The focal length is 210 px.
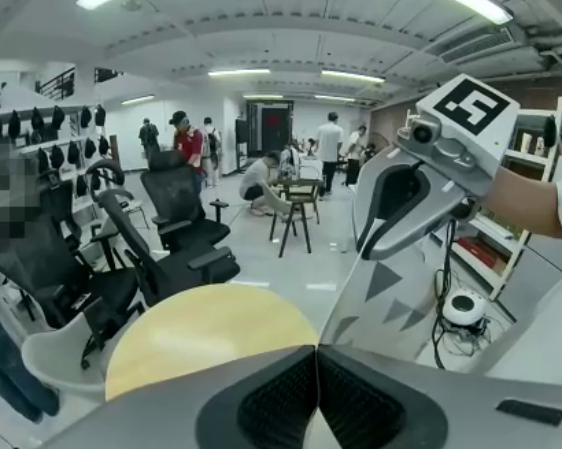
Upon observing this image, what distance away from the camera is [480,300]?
3.809 ft

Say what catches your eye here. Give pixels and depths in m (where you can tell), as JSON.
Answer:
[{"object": "cloth", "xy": [384, 296]}, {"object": "table", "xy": [206, 331], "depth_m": 0.561}]

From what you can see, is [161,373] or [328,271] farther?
[328,271]

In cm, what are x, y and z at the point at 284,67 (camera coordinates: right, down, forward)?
(-4.4, -355.0, 417.5)

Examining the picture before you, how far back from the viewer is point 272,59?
12.953 ft

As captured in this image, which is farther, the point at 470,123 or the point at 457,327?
the point at 457,327

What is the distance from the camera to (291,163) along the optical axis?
292.7 centimetres

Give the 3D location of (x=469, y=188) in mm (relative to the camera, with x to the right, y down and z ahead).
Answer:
(154, -35, 129)

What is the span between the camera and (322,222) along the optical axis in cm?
314.8

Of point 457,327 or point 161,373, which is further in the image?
point 457,327

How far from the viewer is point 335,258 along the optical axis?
7.408ft

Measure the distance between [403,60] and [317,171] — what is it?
300.2 centimetres

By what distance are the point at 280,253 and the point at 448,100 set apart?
2.162 m

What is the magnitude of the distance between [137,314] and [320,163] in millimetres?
2649

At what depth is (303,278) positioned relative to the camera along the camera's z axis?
194.0 centimetres

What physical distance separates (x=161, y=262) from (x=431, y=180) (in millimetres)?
1571

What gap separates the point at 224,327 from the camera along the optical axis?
577 millimetres

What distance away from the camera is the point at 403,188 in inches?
7.19
